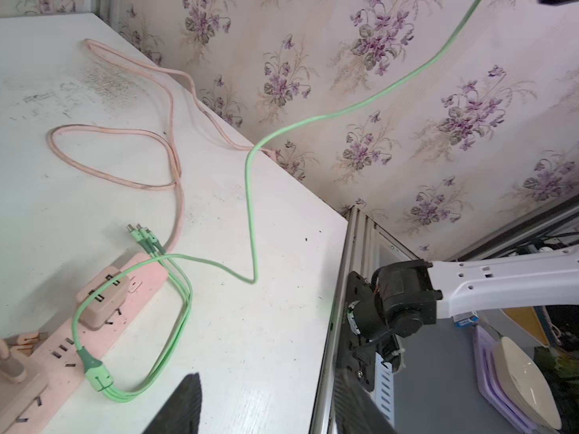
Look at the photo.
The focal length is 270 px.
What's the approach distance from the fingertips to the adapter @ (1, 396)? Tell me briefly.
Around 4.7 cm to go.
wrist view, how much up or down to line the jaws with the adapter @ (1, 396)? Tell me briefly.
Should be 7.8 cm down.
Which way, and how far, should the hand shift sideways to be centered on the adapter @ (1, 396)? Tell me briefly.
Maybe 17.4 cm to the left.
